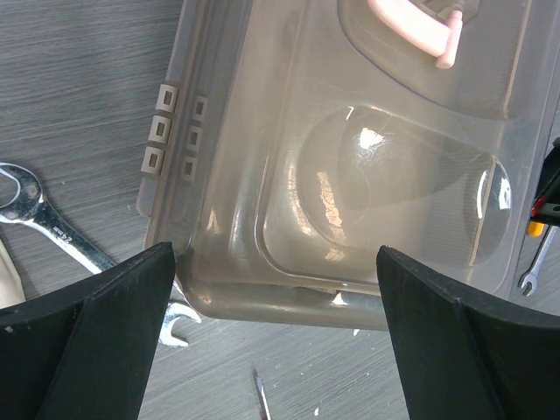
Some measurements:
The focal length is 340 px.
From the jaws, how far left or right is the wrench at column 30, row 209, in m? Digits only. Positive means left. 0.203
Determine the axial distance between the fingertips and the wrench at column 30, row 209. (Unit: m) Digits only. 0.095
